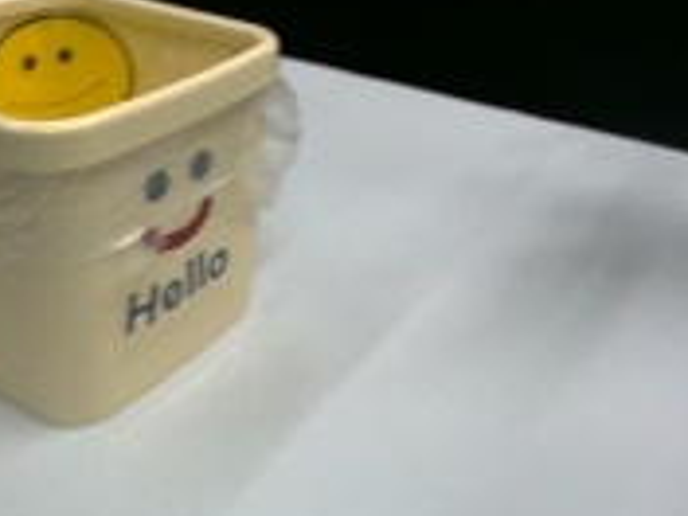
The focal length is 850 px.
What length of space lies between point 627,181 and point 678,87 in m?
0.353

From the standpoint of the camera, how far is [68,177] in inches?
12.00

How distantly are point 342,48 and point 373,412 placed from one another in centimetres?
85.1

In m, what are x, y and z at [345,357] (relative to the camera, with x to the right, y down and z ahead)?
(0.000, 0.050, 0.434)

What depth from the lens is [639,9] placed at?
0.918m

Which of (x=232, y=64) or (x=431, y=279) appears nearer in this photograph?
(x=232, y=64)

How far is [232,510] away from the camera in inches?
13.55

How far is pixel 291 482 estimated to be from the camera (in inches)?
14.19

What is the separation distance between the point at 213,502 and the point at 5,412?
0.360 feet

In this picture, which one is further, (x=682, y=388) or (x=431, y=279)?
(x=431, y=279)

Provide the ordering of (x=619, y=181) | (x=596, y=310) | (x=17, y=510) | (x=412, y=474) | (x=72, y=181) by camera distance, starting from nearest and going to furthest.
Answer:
1. (x=72, y=181)
2. (x=17, y=510)
3. (x=412, y=474)
4. (x=596, y=310)
5. (x=619, y=181)

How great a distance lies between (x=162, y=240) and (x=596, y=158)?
1.349ft

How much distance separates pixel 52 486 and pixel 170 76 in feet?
0.714

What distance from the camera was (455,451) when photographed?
1.258 ft

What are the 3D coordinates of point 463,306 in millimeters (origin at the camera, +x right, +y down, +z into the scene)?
(65, 27, 480)

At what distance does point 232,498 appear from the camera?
34.9 centimetres

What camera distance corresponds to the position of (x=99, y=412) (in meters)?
0.376

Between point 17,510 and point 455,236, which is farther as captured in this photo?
point 455,236

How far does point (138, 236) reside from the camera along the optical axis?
34.7 centimetres

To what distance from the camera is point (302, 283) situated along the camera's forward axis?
489 mm

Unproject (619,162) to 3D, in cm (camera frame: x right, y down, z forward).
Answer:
(20.9, -7.4, 66.2)

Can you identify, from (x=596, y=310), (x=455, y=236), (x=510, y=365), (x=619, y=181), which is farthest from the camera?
(x=619, y=181)

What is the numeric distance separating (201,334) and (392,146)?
290mm
